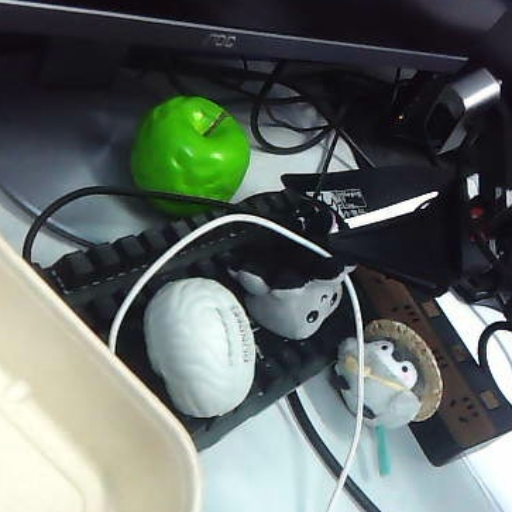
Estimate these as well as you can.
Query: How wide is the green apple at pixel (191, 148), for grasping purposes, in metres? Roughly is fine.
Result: 0.08 m
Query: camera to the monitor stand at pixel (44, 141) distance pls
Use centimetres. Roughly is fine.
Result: 44 cm
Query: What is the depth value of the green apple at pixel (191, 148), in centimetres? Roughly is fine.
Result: 42 cm
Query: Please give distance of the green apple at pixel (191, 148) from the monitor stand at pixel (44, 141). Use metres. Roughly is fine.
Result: 0.11 m
